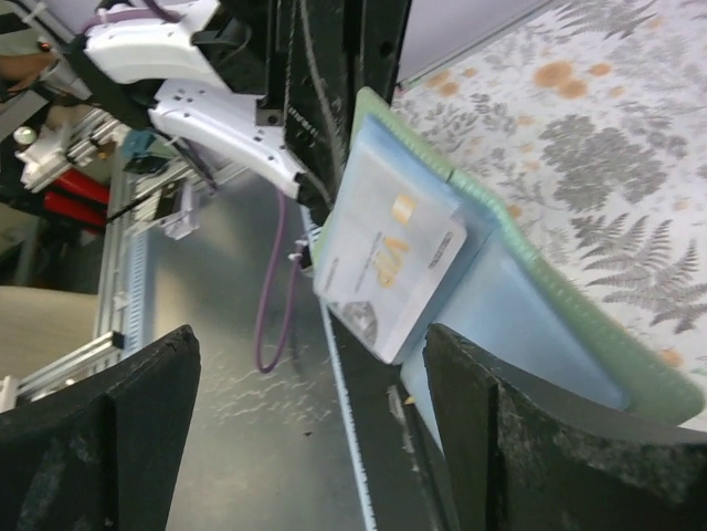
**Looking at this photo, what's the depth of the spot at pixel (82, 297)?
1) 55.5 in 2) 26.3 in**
1) 55.5 in

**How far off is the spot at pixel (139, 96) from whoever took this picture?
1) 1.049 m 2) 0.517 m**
2) 0.517 m

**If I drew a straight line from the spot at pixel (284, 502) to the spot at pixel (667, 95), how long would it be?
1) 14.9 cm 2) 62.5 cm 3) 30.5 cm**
2) 62.5 cm

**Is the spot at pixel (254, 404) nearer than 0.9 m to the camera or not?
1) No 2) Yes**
2) Yes

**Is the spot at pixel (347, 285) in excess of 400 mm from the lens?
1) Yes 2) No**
2) No

